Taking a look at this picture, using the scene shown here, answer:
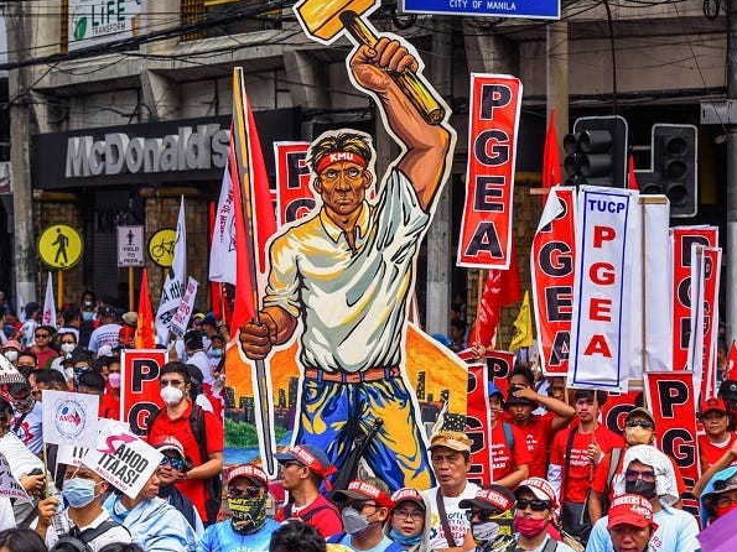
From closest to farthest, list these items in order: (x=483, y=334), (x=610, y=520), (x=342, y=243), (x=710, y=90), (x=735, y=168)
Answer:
1. (x=610, y=520)
2. (x=342, y=243)
3. (x=483, y=334)
4. (x=735, y=168)
5. (x=710, y=90)

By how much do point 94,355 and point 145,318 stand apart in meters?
0.97

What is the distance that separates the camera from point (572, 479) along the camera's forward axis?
10263 millimetres

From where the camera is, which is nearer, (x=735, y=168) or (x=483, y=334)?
(x=483, y=334)

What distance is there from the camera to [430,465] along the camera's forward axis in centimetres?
941

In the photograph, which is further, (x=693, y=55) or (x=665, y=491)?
(x=693, y=55)

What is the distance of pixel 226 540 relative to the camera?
776 cm

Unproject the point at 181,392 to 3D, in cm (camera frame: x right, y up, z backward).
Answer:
(-112, -70, -1047)

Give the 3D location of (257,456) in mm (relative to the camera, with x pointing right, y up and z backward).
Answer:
(-621, -1004, -9728)

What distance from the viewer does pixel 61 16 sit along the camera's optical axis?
89.3 feet

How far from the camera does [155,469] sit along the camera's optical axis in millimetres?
7970

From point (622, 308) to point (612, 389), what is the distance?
550 mm

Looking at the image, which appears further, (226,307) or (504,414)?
(226,307)

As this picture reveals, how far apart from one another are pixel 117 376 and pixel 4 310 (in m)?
13.7

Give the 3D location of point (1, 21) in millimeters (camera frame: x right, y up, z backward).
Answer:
(-6119, 4250, -28927)

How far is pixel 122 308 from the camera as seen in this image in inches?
1055

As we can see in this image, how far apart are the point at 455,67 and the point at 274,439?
39.3 feet

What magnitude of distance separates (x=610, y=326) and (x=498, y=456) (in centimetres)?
104

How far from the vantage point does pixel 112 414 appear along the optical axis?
482 inches

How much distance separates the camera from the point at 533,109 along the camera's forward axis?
65.9 feet

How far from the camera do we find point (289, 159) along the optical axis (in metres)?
11.4

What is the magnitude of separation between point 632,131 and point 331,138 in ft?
38.3

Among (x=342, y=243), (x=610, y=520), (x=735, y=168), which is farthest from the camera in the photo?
(x=735, y=168)
